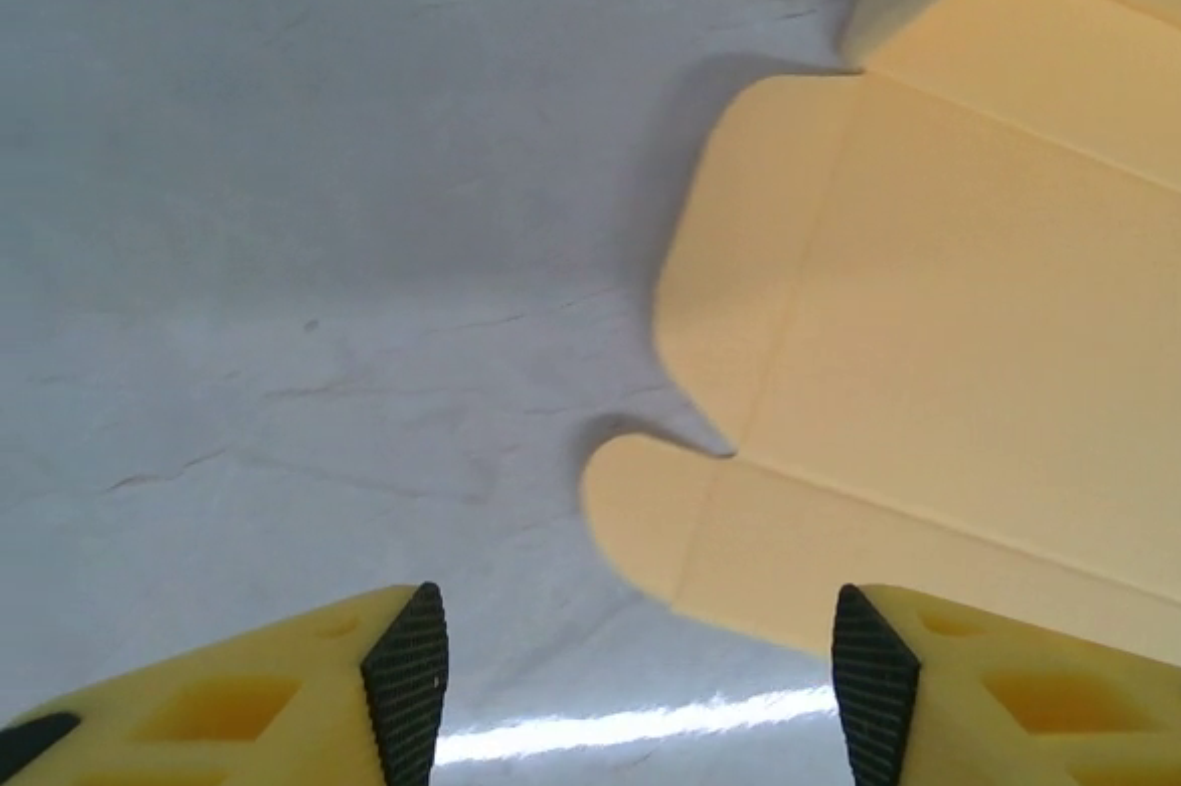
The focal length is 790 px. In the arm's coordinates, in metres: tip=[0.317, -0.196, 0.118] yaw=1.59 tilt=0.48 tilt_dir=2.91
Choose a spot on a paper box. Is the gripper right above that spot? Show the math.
Paper box: at (966, 384)
Where the gripper would land: (583, 478)
Offset right in the image ≈ 0.097 m
Offset up in the image ≈ 0.022 m
Image right, in the arm's axes = (cos(yaw), sin(yaw)) = (cos(1.59), sin(1.59)) = (-0.019, 1.000)
Image up, in the arm's axes = (-sin(yaw), cos(yaw)) = (-1.000, -0.019)
Move = offset right * image right + offset up * image up = 0.097 * (-0.019, 1.000) + 0.022 * (-1.000, -0.019) = (-0.024, 0.097) m
Target = tip + move = (0.317, -0.196) + (-0.024, 0.097) = (0.293, -0.099) m
Length of the move = sqrt((-0.024)^2 + 0.097^2) = 0.100 m
Lined up (within 0.02 m)? 0.100 >= 0.02, so no
